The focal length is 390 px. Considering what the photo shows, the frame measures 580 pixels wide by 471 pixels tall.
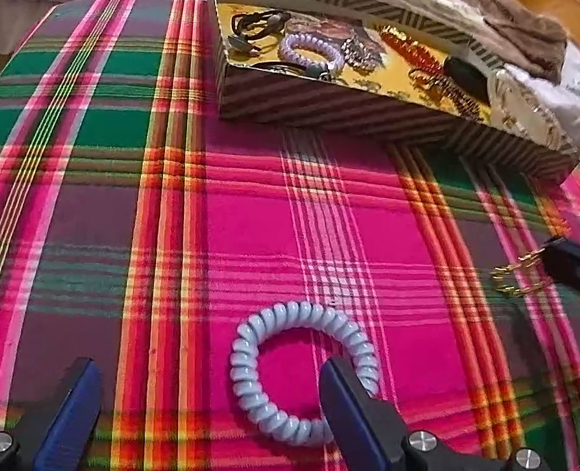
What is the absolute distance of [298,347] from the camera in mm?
140

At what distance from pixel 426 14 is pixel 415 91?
71.2cm

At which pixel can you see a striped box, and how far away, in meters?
(346,114), 0.220 meters

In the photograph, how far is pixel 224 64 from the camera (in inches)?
7.46

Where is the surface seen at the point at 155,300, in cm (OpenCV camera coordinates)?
(-4.8, 2.4, 13.5)

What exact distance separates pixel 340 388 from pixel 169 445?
0.056m

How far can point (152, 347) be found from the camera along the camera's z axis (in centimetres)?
12.4

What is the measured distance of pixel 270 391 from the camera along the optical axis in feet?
0.416

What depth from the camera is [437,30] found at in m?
0.410

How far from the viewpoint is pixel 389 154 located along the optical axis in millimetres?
238

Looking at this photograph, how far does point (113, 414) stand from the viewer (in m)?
0.105

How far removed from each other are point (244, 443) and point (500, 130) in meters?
0.253

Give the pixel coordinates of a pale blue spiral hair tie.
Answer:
(250, 375)

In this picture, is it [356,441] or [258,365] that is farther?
[258,365]

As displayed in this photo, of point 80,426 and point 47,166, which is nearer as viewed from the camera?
point 80,426

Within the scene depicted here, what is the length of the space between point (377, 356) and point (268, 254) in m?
0.061

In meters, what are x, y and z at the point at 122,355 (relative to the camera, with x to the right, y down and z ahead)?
(-0.055, 0.040, 0.118)

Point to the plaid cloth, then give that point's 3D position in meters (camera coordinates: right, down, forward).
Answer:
(250,209), at (-0.018, -0.012, 0.176)

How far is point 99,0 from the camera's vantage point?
297 millimetres

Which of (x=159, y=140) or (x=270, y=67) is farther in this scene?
(x=270, y=67)
